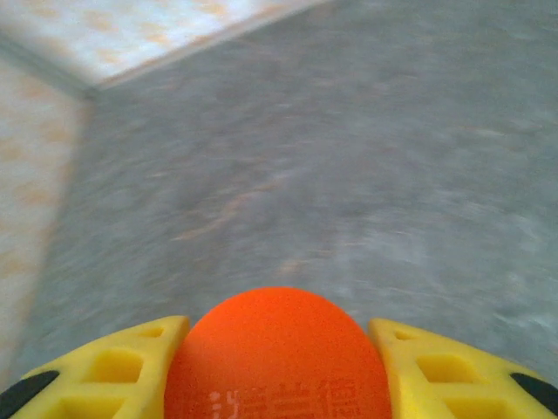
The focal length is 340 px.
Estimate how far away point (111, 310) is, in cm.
48.5
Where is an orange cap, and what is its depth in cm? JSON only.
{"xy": [277, 353], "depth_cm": 7.1}
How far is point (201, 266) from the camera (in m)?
0.415
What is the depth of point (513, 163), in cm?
26.8
